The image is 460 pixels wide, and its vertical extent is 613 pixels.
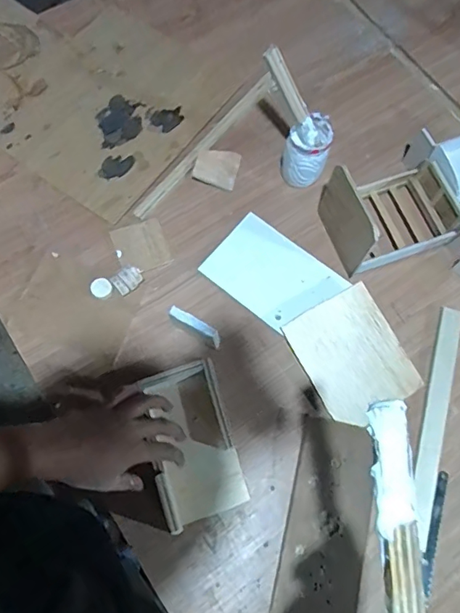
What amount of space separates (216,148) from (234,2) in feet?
1.04

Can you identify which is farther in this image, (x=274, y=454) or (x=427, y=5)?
(x=427, y=5)

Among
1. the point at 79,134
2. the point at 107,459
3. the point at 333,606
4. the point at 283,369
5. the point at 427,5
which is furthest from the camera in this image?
the point at 427,5

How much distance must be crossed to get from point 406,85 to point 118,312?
2.002 ft

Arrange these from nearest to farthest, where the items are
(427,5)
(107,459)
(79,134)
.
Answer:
(107,459) → (79,134) → (427,5)

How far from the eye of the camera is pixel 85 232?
703 millimetres

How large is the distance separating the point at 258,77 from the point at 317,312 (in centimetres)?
41.5

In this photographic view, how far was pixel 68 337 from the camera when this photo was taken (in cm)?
65.2

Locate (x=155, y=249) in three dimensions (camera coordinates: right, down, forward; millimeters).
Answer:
(-107, -82, 697)

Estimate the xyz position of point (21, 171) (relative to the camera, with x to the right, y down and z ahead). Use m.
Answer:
(-0.318, -0.207, 0.738)

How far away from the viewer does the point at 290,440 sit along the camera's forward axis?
0.63m

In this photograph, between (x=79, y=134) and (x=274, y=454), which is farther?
(x=79, y=134)

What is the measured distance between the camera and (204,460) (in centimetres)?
59.2

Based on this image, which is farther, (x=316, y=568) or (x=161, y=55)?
(x=161, y=55)

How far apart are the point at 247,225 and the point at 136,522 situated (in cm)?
42.2

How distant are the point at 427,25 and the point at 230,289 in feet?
2.01

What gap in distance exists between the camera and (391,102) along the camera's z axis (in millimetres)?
804

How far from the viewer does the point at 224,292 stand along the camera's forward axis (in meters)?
0.68

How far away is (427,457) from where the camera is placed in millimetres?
607

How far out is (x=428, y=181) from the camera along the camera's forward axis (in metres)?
0.70

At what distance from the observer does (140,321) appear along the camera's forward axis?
2.186 feet

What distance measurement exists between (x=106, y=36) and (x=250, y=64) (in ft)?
0.83

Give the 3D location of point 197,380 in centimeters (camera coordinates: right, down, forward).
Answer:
(-4.4, 9.7, 63.9)
